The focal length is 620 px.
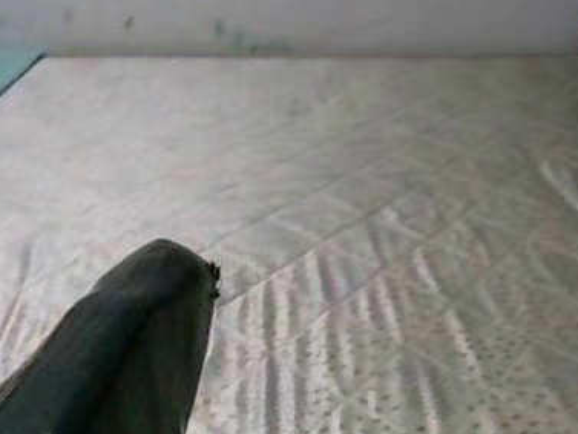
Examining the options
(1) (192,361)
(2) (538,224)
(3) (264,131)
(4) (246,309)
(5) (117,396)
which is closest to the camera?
(5) (117,396)

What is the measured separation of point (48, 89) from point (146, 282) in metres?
1.232

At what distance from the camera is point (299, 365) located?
0.617 metres

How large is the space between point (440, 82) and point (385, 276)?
65.7 centimetres

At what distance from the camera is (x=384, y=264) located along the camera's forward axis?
75.6 cm

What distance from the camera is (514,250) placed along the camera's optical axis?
0.776 m

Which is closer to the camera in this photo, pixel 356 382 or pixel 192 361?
pixel 192 361

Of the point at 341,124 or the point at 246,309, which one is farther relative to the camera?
the point at 341,124

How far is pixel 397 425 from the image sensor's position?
55.2 cm

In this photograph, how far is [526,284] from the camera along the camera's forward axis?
71.9 cm

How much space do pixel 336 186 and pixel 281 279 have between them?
0.231m

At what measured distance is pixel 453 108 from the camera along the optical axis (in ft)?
3.778

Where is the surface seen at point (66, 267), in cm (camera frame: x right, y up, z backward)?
(-25.6, -6.1, -76.7)

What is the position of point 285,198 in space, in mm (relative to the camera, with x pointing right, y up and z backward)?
(-2, 24, -887)

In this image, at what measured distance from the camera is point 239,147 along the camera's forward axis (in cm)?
102.1

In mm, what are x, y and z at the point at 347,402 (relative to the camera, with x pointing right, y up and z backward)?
(55, -175, -577)

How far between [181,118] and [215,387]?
61.7 centimetres

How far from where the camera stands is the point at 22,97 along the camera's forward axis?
119.1 cm

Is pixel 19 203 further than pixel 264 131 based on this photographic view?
No

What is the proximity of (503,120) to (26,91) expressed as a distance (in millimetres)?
865

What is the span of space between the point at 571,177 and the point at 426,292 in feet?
1.286

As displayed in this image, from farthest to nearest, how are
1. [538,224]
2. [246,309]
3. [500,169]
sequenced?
1. [500,169]
2. [538,224]
3. [246,309]

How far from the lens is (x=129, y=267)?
8.8 centimetres
